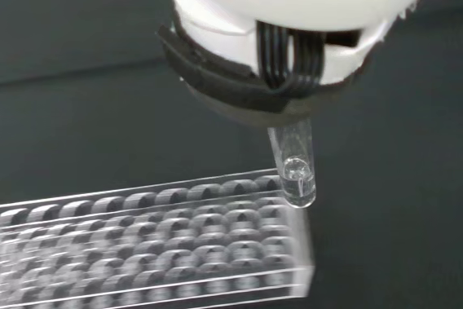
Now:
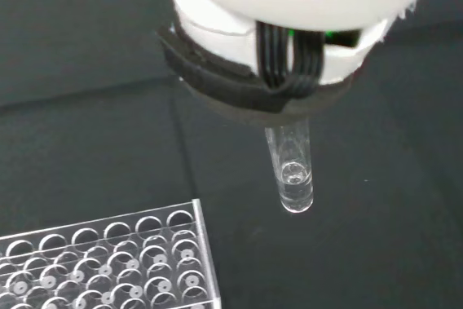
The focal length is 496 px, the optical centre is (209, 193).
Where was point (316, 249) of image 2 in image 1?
[407, 224]
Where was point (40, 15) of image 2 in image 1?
out of view
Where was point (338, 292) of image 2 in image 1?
[431, 270]
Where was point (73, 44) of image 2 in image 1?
[155, 7]
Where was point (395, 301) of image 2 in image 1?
out of view
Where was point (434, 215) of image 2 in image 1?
out of view
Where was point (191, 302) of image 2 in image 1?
[271, 271]
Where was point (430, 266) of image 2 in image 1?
out of view
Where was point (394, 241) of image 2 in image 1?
out of view
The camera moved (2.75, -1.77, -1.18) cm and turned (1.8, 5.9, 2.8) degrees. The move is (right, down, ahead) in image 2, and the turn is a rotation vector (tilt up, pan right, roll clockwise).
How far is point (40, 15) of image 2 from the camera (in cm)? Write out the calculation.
Match in image 1: out of view, so can't triangulate
Estimated depth ≈ 59.9 cm
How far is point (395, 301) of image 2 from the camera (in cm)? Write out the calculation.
Match in image 1: out of view, so can't triangulate
Estimated depth ≈ 41.7 cm
